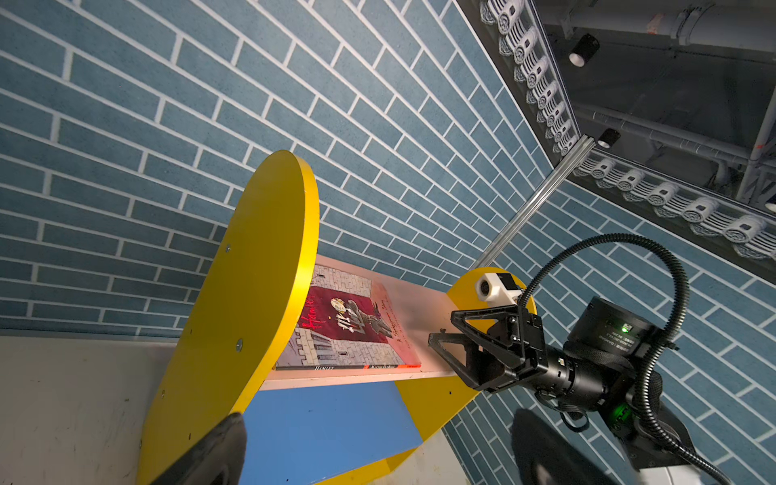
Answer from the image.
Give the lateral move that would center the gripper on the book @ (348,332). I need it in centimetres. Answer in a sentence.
Lining my fingers up with the book @ (348,332) takes a sideways move of 3.0 cm to the left.
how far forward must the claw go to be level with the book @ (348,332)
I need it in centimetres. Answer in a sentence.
The along-axis distance from the fingertips to the book @ (348,332) works out to 18.5 cm.
